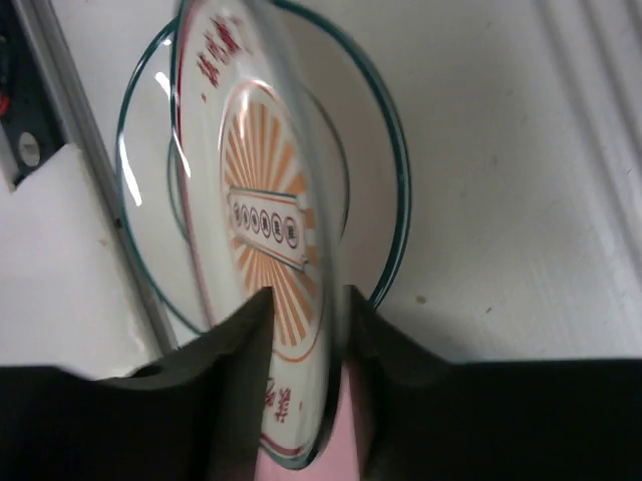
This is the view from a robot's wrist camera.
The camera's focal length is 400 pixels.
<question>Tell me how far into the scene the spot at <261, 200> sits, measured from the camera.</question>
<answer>6.8 inches</answer>
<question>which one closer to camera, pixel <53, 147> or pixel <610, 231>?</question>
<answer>pixel <610, 231></answer>
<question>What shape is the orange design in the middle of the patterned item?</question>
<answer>It is a round sunburst with rays spreading outward.</answer>
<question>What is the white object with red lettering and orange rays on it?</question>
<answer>It is a decorated plate.</answer>
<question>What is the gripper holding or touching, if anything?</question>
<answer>The gripper is holding a plate by its edge between its dark fingers.</answer>
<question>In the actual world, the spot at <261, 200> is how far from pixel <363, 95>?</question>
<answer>2.8 inches</answer>
